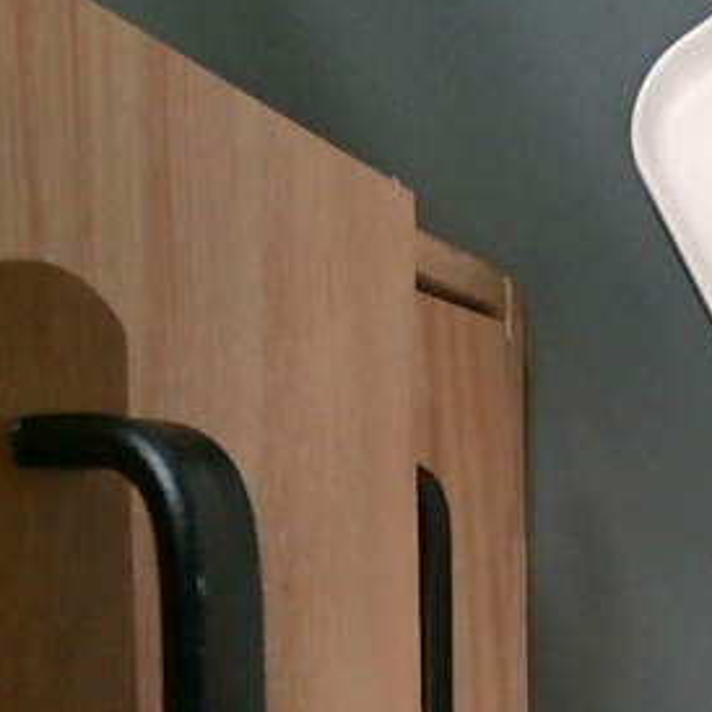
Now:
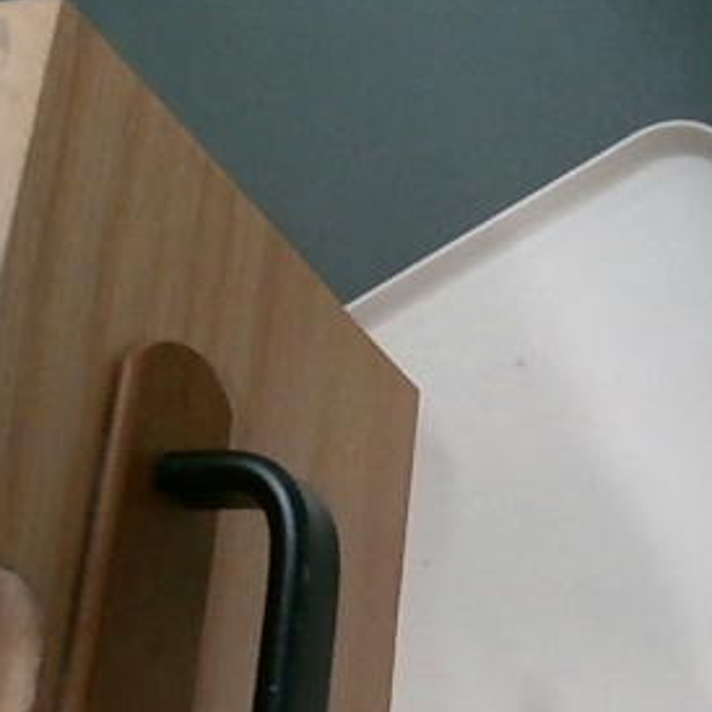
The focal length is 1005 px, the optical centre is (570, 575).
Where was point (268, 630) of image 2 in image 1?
moved
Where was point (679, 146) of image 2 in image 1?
out of view
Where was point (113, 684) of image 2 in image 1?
moved
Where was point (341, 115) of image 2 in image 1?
out of view
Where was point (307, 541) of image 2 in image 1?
moved
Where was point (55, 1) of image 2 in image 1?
out of view
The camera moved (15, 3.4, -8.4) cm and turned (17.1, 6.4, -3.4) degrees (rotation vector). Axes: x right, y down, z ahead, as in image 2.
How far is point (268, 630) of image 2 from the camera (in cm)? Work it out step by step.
In image 1: it moved, so can't triangulate
Depth ≈ 15.0 cm
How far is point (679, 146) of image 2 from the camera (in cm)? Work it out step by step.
In image 1: out of view, so can't triangulate
Depth ≈ 46.9 cm
